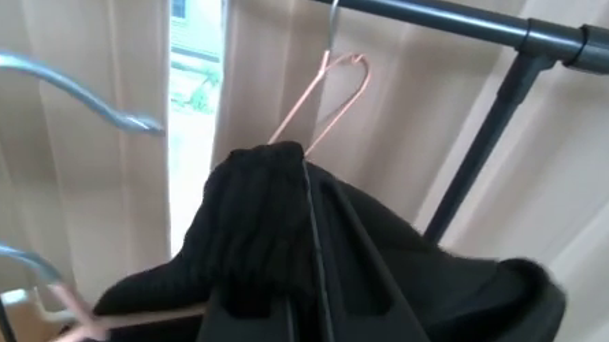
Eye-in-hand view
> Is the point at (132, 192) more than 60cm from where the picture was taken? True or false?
true
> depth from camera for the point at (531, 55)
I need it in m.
approximately 0.365m
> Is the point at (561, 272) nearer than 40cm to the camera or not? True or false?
false
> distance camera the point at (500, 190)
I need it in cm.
approximately 74.0cm
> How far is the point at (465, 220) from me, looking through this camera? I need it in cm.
approximately 79.3cm
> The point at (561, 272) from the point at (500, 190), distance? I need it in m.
approximately 0.223m
